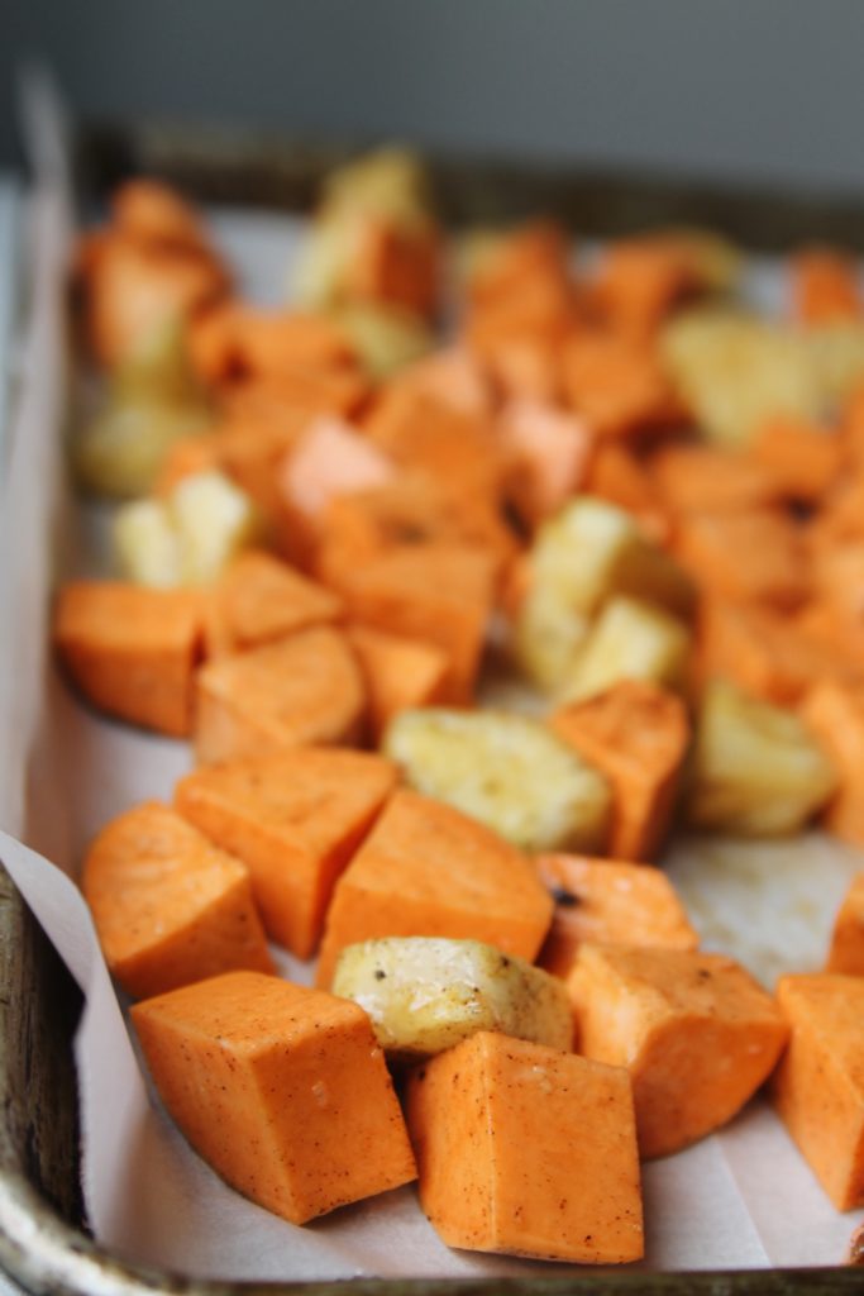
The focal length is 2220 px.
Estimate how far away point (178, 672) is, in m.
0.32
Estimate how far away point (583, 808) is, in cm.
29.3
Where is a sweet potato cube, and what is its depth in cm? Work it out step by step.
Position in the image: (277, 1091)
Opposite edges: (161, 995), (396, 1185)
Span in pixels = √((396 - 161)² + (1185 - 995)²) = 302 px
Actual span ≈ 3.3 cm
Distance from the camera = focal length × actual span / span in pixels = 2220 × 3.3 / 302 = 24.3 cm
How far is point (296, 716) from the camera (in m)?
0.30
